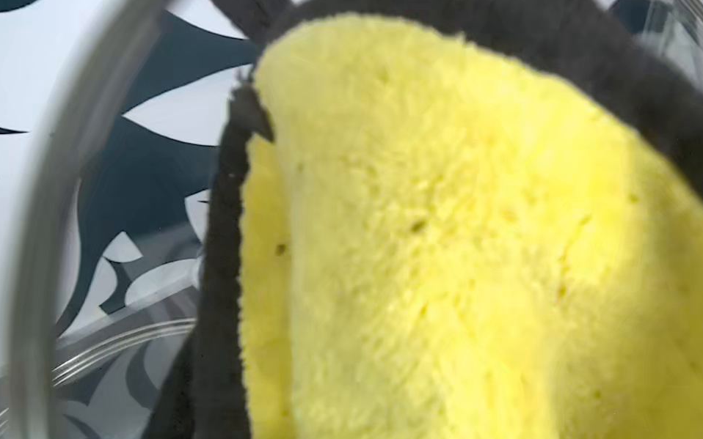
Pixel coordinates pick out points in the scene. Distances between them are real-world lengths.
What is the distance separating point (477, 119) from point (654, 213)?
0.079ft

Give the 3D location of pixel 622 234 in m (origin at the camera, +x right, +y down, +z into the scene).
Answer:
(0.033, 0.002, 0.056)

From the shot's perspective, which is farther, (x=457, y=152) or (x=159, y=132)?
(x=159, y=132)

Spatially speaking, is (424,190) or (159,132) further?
(159,132)

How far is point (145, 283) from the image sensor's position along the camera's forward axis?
555 millimetres

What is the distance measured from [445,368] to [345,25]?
0.138 ft

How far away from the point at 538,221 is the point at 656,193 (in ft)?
0.049

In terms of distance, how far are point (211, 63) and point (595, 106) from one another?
445 mm

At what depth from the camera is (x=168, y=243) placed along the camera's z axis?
21.35 inches

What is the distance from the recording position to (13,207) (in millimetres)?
458

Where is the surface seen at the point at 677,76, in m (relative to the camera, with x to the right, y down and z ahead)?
(0.039, -0.016, 0.055)

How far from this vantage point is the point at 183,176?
510mm

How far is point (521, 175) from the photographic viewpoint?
57 millimetres

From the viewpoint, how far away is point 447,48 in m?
0.060

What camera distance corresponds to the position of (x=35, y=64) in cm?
41.0

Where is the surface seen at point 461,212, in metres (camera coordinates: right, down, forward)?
(0.013, -0.001, 0.057)

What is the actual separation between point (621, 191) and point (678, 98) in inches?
0.47

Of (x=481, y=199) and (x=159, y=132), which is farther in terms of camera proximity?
(x=159, y=132)

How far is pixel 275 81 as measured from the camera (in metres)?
0.071

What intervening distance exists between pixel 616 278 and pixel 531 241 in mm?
12

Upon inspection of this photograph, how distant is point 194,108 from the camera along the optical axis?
479 millimetres
